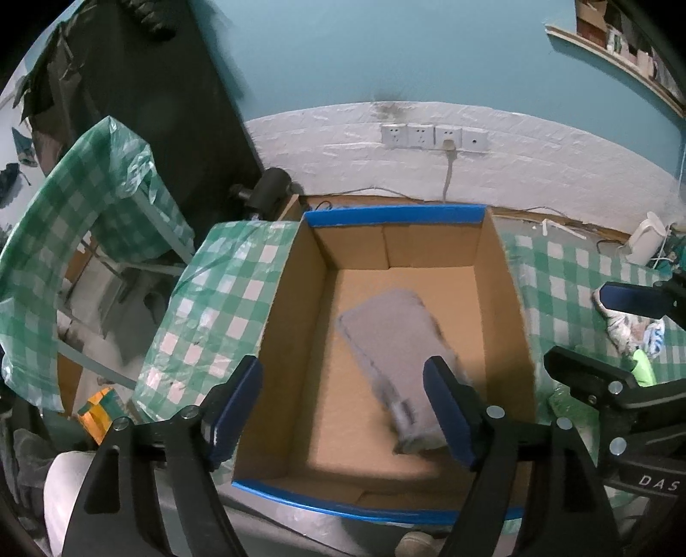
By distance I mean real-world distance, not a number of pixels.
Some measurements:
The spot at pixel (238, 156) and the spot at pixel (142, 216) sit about 495 millimeters from each other.
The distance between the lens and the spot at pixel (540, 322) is 259 millimeters.
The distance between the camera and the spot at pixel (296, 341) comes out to 292 millimeters.
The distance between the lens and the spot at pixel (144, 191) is 402 millimeters.
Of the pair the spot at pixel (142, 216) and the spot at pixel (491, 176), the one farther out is the spot at pixel (491, 176).
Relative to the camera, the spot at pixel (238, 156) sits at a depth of 816 millimeters.
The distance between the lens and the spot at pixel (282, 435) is 244 millimeters.
